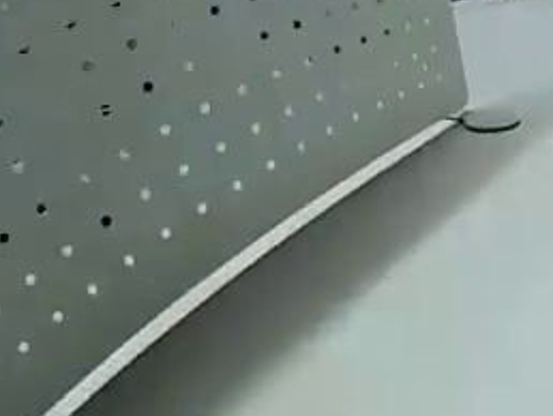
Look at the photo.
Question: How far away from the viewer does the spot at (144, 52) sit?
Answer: around 22.6 centimetres

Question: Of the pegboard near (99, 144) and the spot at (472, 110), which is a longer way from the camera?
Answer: the spot at (472, 110)

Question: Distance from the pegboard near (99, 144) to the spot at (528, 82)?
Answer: around 43.7 centimetres

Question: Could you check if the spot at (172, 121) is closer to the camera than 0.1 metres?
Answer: no

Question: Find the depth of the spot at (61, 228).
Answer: around 21.6 centimetres

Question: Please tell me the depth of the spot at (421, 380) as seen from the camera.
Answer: around 16.1 centimetres

